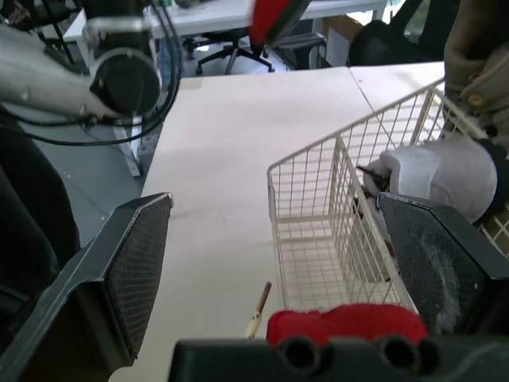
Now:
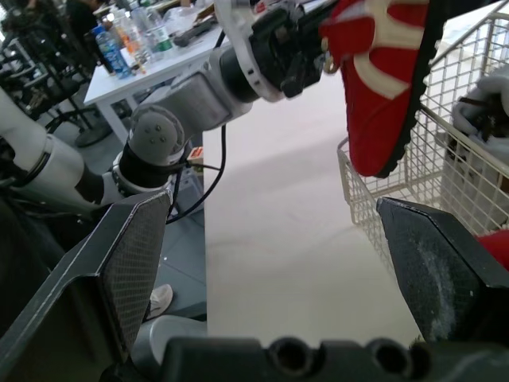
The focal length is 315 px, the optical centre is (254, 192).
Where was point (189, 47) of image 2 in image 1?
[190, 10]
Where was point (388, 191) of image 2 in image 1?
[314, 217]
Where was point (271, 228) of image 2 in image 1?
[198, 223]
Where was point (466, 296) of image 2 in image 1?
on the gripper
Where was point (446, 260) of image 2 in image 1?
on the gripper
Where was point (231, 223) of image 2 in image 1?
hidden
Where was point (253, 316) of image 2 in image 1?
hidden
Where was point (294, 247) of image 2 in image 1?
[212, 249]
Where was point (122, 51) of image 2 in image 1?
out of view
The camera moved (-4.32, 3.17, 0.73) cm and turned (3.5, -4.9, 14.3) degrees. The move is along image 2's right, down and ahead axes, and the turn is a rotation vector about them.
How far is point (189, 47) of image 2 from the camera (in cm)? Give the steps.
Match in image 1: (190, 10)
Lens distortion: small
With the camera's turn undone = (190, 10) rotated by (-3.5, 4.9, -14.3) degrees = (181, 55)
Shift in x = 181 − 189 = -8 px, too small to triangulate
Depth ≈ 122.2 cm
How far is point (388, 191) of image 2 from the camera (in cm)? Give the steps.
Match in image 1: (314, 217)
Lens distortion: small
With the camera's turn undone = (314, 217) rotated by (-3.5, 4.9, -14.3) degrees = (349, 218)
Shift in x = 349 − 388 = -39 px
Pixels from centre = 349 − 254 = 95 px
Depth = (focal length × move right − pixels from centre × move ahead) / shift = (315 × (-4.32) − 95 × 0.73) / (-39) = (-1360.8 − 69.35) / (-39) = -1430.15 / (-39) = 36.7 cm
